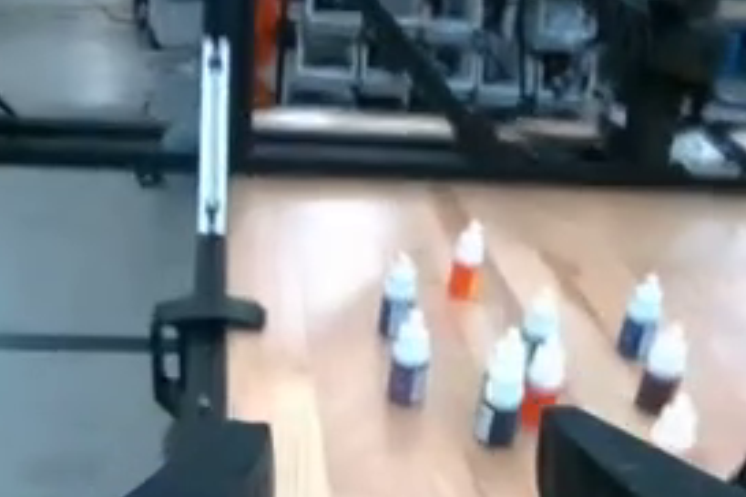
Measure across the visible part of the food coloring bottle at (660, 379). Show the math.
Actual span ≈ 4.8 cm
Opposite edges: (652, 412), (675, 325)
Span in the image = √((675 - 652)² + (412 - 325)²) = 90 px
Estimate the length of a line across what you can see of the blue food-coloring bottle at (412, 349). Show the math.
Actual span ≈ 5.1 cm
Opposite edges: (404, 406), (418, 308)
Span in the image = √((418 - 404)² + (406 - 308)²) = 99 px
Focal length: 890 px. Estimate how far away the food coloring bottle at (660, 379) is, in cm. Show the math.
Distance from the camera = focal length · actual span / span in the image = 890 · 4.8 / 90 = 47.5 cm
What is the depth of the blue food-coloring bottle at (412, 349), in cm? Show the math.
Distance from the camera = focal length · actual span / span in the image = 890 · 5.1 / 99 = 45.8 cm
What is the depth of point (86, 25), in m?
4.048
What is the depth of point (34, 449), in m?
1.668
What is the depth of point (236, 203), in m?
0.676
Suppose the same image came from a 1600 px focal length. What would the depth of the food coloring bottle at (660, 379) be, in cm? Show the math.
Distance from the camera = focal length · actual span / span in the image = 1600 · 4.8 / 90 = 85.3 cm
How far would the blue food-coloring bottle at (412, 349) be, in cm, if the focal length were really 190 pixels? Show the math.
Distance from the camera = focal length · actual span / span in the image = 190 · 5.1 / 99 = 9.8 cm
